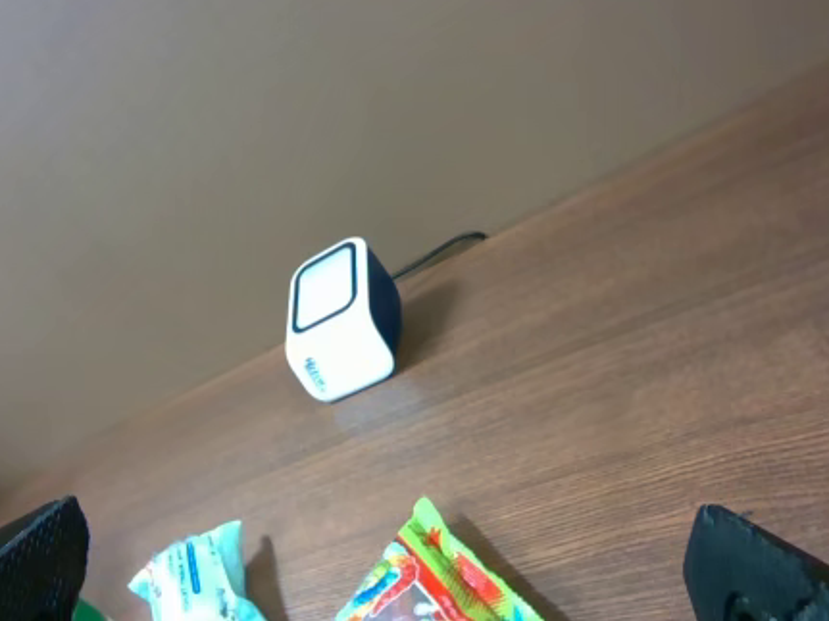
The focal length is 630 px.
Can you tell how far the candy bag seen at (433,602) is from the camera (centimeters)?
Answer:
27.7 centimeters.
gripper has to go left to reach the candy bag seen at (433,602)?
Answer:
No.
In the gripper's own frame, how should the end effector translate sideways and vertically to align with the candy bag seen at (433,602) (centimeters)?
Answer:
2.0 centimeters right, 16.6 centimeters down.
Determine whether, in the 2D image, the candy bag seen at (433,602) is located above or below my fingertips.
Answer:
Below.
